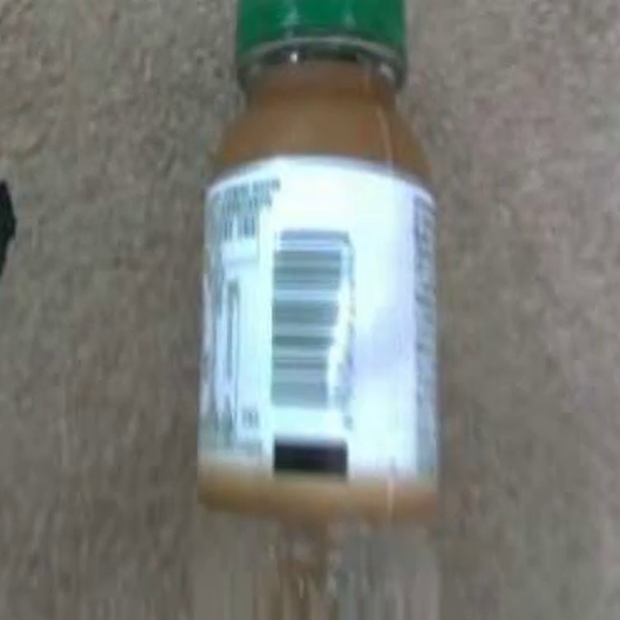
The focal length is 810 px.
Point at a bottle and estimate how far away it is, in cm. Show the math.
Position in the image: (317, 368)
Endpoints: (204, 336), (435, 336)
Size in the image = 435 - 204 = 231 px
Real size: about 4.6 cm
Depth = focal length * real size / size in the image = 810 * 4.6 / 231 = 16.1 cm
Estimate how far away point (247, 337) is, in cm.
15.5
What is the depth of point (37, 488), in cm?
18.8
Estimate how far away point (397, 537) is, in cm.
15.2
